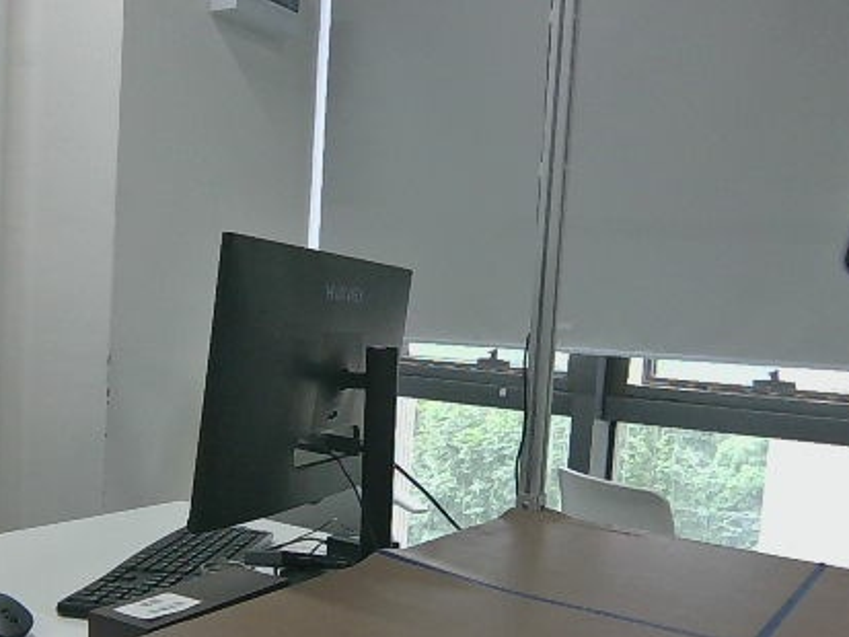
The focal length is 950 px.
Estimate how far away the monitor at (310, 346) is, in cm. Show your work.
Physical size: about 31.2 cm
Opposite edges: (292, 507), (322, 252)
Size in the image = sqrt((322 - 292)^2 + (507 - 252)^2) = 257 px
Distance from the camera = focal length * physical size / size in the image = 950 * 31.2 / 257 = 115.3 cm
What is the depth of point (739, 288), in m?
2.398
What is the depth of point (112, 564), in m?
1.325
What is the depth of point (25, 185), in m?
2.435
